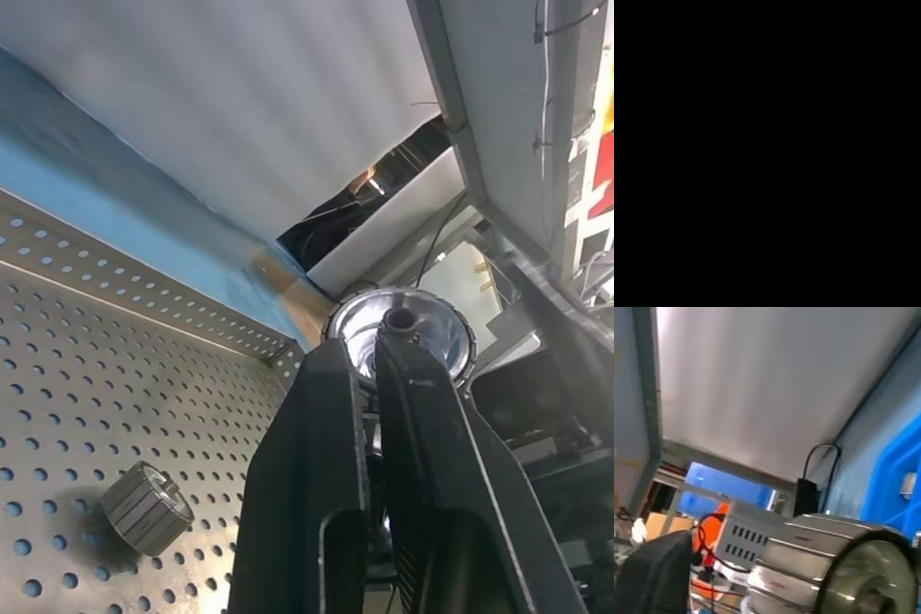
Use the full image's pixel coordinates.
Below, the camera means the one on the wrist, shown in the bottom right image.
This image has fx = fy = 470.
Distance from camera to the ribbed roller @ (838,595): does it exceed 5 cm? yes
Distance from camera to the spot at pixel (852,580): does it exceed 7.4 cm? yes
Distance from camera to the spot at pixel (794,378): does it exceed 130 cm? no
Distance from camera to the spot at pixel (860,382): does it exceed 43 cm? yes
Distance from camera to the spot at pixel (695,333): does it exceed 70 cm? yes
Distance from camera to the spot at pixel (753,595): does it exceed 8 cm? yes
